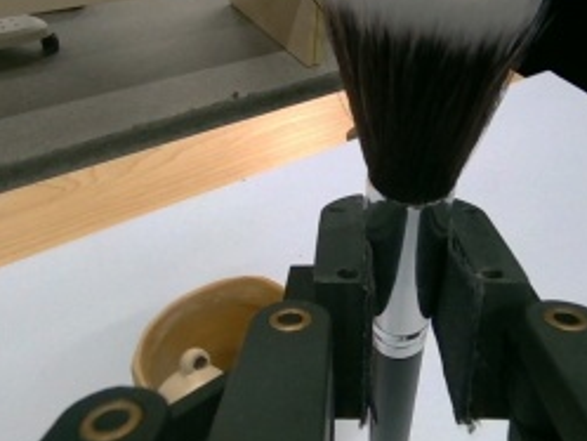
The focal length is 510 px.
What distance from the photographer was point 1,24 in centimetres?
161.0

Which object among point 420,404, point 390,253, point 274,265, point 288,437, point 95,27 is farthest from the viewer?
point 95,27

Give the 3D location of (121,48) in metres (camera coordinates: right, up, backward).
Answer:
(-0.580, 0.588, -1.796)

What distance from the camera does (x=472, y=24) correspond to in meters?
0.062

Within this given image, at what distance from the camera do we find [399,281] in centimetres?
9.0

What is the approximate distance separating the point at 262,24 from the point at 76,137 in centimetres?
84.5

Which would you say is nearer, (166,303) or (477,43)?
(477,43)

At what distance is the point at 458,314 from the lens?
0.084 meters

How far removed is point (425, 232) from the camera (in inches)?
3.31

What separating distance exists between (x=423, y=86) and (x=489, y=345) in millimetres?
41

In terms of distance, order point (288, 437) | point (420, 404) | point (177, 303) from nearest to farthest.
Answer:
point (288, 437) → point (177, 303) → point (420, 404)

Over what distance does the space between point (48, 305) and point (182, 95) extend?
136.9cm

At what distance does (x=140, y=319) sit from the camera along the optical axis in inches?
12.56

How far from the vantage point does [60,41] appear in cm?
180.6

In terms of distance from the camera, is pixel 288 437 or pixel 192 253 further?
pixel 192 253

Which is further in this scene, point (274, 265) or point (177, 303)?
point (274, 265)

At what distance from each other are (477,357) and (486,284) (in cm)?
1.2

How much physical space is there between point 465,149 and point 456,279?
23mm

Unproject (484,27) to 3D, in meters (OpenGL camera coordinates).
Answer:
(0.024, 0.024, -0.061)

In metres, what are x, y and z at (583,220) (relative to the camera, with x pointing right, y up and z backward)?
(0.235, 0.000, -0.391)

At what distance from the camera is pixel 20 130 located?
57.41 inches

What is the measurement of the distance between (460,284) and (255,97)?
62.87 inches

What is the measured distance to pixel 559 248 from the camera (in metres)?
0.368
